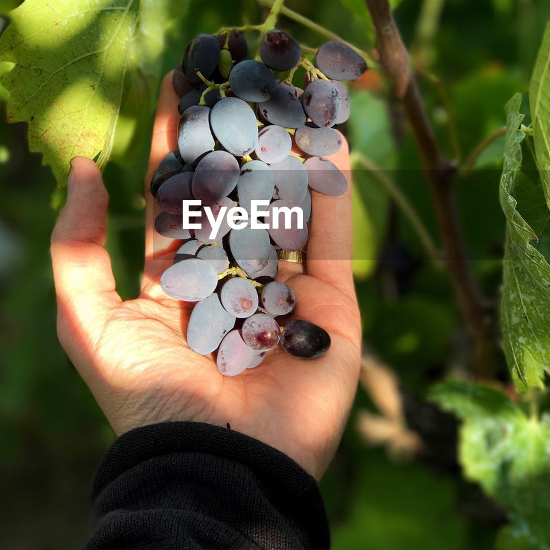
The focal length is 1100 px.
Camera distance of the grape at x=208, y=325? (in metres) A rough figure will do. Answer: 0.44m.
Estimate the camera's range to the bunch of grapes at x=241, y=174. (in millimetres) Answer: 438mm.
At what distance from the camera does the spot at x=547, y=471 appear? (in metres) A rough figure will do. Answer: 0.53m.
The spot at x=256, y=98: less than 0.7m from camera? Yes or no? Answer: Yes.
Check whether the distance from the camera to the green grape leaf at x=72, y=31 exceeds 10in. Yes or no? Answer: Yes.
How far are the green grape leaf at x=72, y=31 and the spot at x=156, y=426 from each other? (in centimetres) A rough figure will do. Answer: 16cm.
